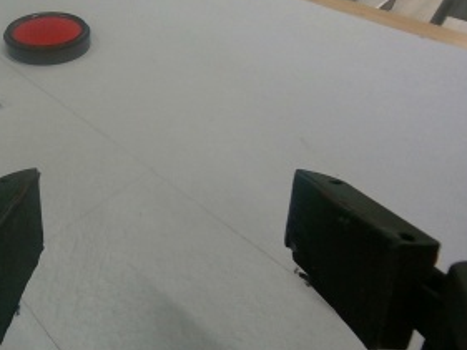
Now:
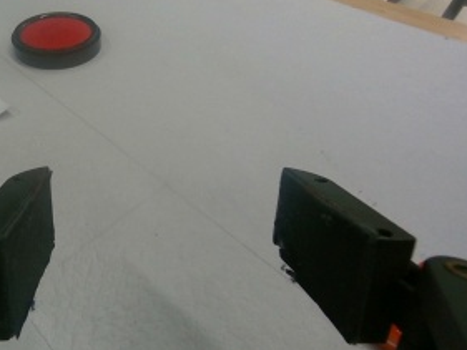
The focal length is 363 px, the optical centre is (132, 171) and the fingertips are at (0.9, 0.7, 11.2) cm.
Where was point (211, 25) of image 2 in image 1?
[200, 26]
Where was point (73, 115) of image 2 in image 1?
[63, 106]
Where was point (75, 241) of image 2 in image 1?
[61, 220]
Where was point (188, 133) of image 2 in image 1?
[176, 124]
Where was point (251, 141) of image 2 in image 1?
[242, 135]
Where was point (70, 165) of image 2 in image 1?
[59, 151]
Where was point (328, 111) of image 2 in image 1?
[316, 107]
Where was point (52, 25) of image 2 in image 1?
[43, 24]
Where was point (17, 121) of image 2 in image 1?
[8, 112]
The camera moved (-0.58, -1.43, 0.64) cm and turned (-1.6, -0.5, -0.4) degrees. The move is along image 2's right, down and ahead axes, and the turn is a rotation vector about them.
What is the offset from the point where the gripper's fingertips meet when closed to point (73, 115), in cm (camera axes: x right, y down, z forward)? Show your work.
In image 1: (63, 106)
Lens distortion: small
Corrected for the turn = (63, 106) rotated by (1.6, 0.5, 0.4) degrees = (66, 95)
Shift in y = 95 − 115 = -20 px
Pixels from centre = 95 − 171 = -76 px
Depth = (focal length × move down − pixels from centre × move ahead) ÷ shift = (363 × (-1.43) − (-76) × 0.64) ÷ (-20) = (-519.09 − (-48.64)) ÷ (-20) = -470.45 ÷ (-20) = 23.5 cm
Right of the camera = (x − centre x) × depth ÷ focal length = (73 − 132) × 23.5 ÷ 363 = -3.8 cm
Down from the camera = (y − centre y) × depth ÷ focal length = (115 − 171) × 23.5 ÷ 363 = -3.6 cm
Offset = (right, down, depth) − fingertips = (-3.8, -3.6, 23.5) − (0.9, 0.7, 11.2) = (-4.7, -4.3, 12.3) cm
If I closed now, would that point be between the fingertips? no
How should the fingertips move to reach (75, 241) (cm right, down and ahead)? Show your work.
In image 1: (61, 220)
Lens distortion: small
Corrected for the turn = (61, 220) rotated by (1.6, 0.5, 0.4) degrees = (64, 209)
Shift in y = 209 − 241 = -32 px
Pixels from centre = 209 − 171 = 38 px
Depth = (focal length × move down − pixels from centre × move ahead) ÷ shift = (363 × (-1.43) − 38 × 0.64) ÷ (-32) = (-519.09 − 24.32) ÷ (-32) = -543.41 ÷ (-32) = 17.0 cm
Right of the camera = (x − centre x) × depth ÷ focal length = (75 − 132) × 17.0 ÷ 363 = -2.7 cm
Down from the camera = (y − centre y) × depth ÷ focal length = (241 − 171) × 17.0 ÷ 363 = 3.3 cm
Offset = (right, down, depth) − fingertips = (-2.7, 3.3, 17.0) − (0.9, 0.7, 11.2) = (-3.6, 2.6, 5.8) cm
If I closed now, would that point be between the fingertips? no
